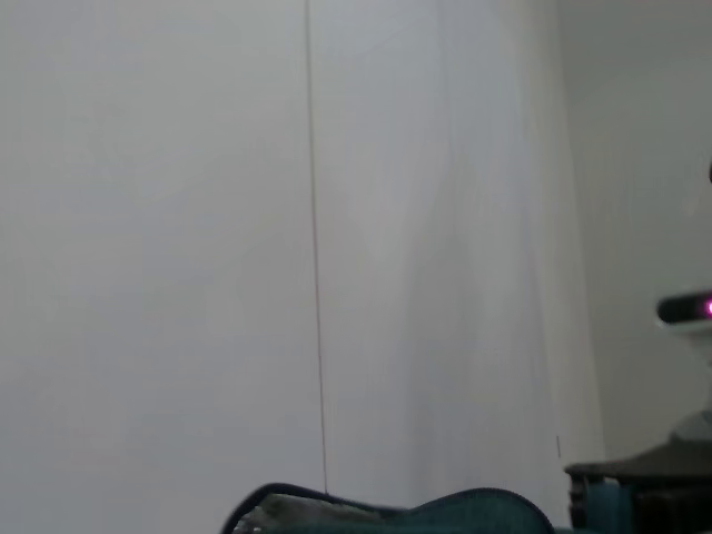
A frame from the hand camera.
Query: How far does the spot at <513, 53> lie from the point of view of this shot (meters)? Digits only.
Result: 1.37
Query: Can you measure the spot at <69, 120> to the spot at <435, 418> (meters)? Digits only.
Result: 0.57
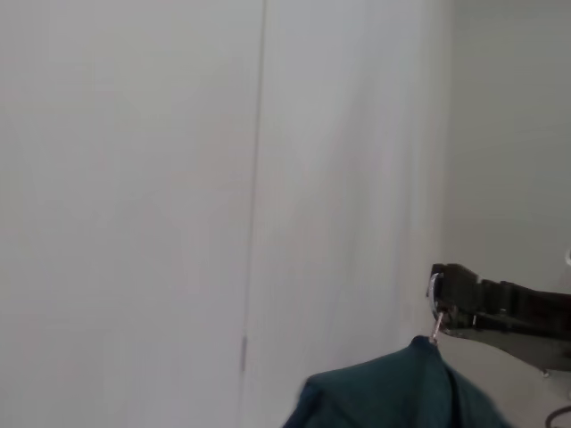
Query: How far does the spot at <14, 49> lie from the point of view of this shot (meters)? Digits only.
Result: 0.39
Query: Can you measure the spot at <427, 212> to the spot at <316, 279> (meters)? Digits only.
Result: 0.69
